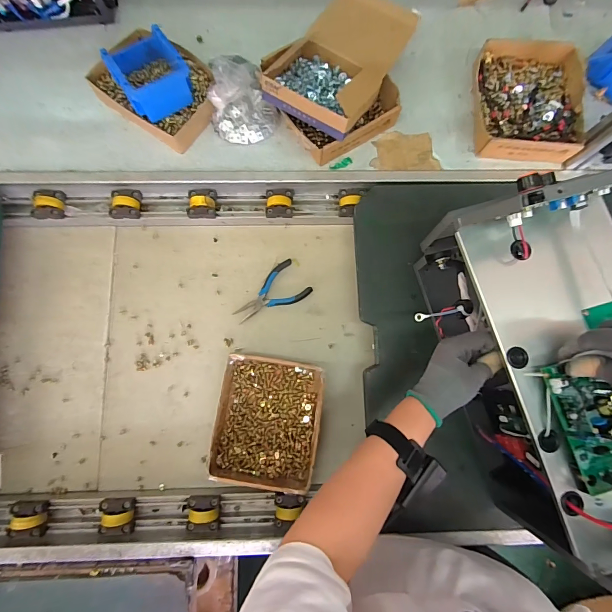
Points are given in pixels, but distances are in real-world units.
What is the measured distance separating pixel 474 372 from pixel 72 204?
770mm

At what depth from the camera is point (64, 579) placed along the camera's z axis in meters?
0.537

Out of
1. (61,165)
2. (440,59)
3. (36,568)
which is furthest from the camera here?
(440,59)

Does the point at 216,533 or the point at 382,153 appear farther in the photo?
the point at 382,153

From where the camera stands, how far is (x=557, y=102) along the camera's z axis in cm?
68.4

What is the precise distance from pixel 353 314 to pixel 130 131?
0.560 m

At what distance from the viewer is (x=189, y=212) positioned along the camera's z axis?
0.687 m

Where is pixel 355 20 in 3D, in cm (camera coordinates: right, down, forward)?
(9.0, -51.8, 63.9)

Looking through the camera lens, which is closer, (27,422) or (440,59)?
(27,422)

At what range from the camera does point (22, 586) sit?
529 millimetres

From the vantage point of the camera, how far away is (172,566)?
54.5 cm

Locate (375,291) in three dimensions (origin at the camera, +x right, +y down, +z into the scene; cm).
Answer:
(12.5, -2.6, 63.6)

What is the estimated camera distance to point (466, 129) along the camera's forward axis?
70.1cm

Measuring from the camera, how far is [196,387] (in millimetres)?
671

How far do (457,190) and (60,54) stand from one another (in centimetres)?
83.0

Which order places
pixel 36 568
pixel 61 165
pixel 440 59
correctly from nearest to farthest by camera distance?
pixel 36 568 → pixel 61 165 → pixel 440 59

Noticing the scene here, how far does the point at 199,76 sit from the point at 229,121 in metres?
0.107

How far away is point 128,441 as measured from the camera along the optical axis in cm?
66.1

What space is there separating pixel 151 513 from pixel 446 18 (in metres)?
1.136

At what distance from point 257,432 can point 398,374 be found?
0.913 ft

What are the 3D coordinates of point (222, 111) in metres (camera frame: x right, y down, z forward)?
(-0.154, -0.357, 0.645)

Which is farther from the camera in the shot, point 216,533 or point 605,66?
point 605,66

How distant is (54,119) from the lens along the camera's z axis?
66.7 cm
